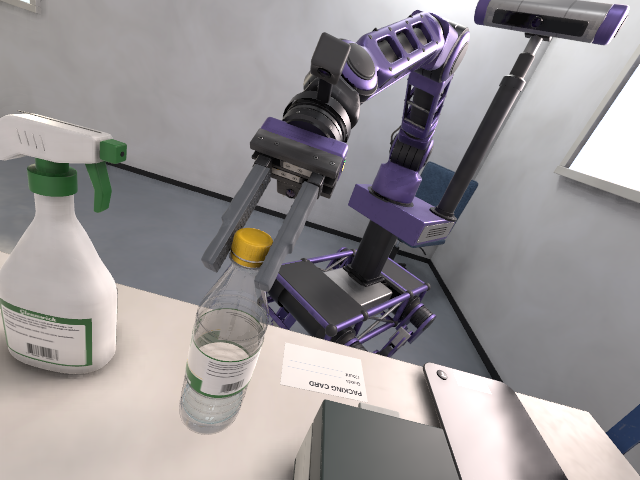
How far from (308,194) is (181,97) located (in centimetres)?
259.9

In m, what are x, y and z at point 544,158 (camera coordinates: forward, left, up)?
(1.860, -1.366, 0.496)

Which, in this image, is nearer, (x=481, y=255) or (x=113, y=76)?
(x=481, y=255)

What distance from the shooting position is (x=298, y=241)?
8.129ft

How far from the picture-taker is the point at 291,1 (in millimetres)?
2088

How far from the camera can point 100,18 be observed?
2.17 m

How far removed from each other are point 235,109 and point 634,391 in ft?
8.89

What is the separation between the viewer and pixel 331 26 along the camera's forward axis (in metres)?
2.14

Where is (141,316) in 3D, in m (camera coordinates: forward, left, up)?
(0.438, 0.256, -0.110)

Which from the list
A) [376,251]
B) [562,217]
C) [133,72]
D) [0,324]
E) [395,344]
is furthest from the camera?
[133,72]

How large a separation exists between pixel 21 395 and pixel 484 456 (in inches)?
21.01

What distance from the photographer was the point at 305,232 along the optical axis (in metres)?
2.67

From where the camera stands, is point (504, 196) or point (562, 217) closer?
point (562, 217)

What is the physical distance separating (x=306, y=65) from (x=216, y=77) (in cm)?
68.6

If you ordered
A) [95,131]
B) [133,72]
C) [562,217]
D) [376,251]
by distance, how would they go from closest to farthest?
[95,131] < [376,251] < [562,217] < [133,72]

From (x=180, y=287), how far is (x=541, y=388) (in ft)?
6.02

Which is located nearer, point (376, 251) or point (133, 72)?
point (376, 251)

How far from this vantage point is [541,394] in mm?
1431

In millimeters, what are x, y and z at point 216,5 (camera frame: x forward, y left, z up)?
(2114, 716, 1622)

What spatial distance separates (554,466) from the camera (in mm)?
413

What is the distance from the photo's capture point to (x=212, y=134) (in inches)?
97.86

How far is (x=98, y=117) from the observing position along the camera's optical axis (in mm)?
2463

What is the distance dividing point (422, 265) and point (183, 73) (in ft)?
8.32
